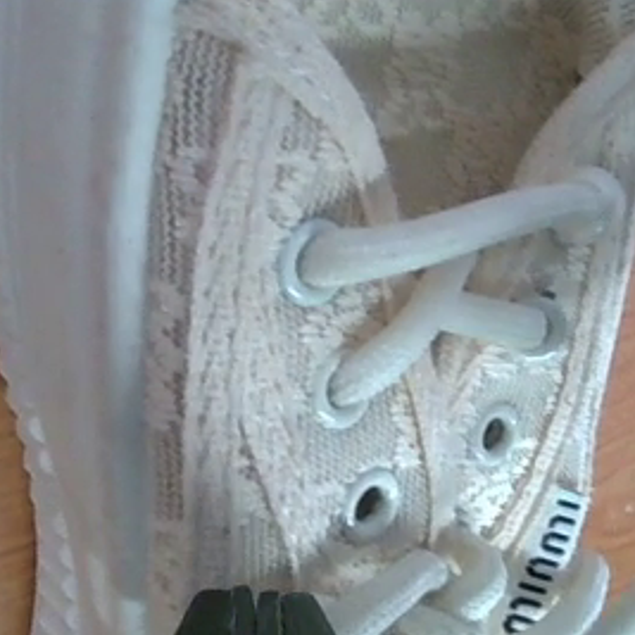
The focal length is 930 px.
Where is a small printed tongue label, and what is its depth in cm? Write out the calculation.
Location: (548, 555)
Opposite edges: (505, 632), (571, 492)
Apparent size = √((571 - 505)² + (632 - 492)²) = 155 px
Real size ≈ 2.2 cm
Depth = focal length × real size / apparent size = 930 × 2.2 / 155 = 13.2 cm
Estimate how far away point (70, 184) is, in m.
0.092
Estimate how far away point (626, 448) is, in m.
0.233
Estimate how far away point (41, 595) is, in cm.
14.2
